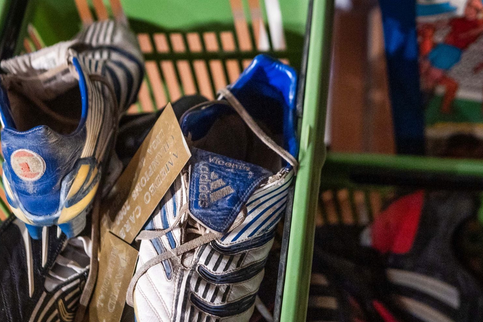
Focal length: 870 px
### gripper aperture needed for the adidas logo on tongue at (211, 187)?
~3.2 cm

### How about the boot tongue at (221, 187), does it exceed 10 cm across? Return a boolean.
false

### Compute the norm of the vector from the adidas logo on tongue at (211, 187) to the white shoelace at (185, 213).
~3.3 cm

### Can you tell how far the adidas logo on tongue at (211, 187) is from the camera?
~72.1 cm

